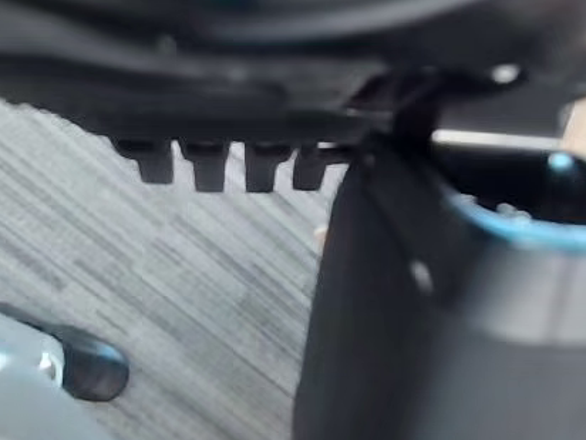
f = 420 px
How far is point column 256, row 306 located from point column 155, row 399? In m, please. Digits only.
Answer:
0.183
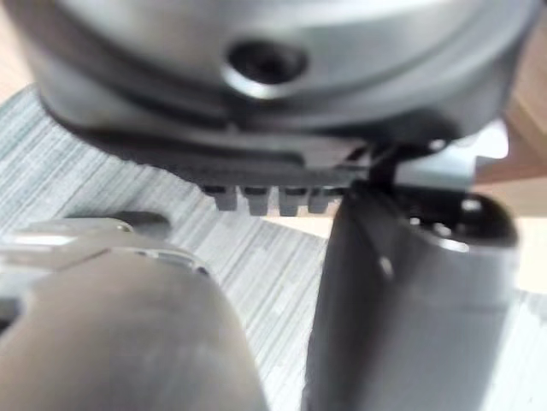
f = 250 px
How far is point column 297, row 280 located from point column 532, row 345? In m, please. Digits only.
Answer:
0.916
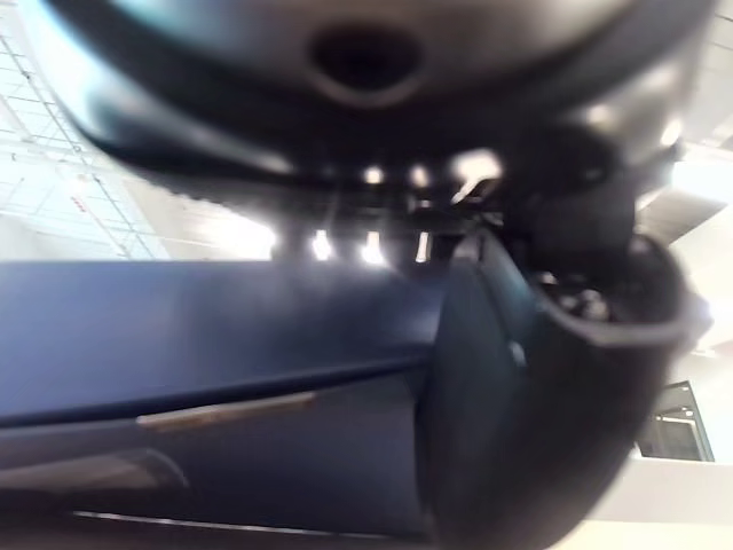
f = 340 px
How far is point column 661, row 177 located from point column 574, row 212? In m, please. Digits only.
Answer:
0.014
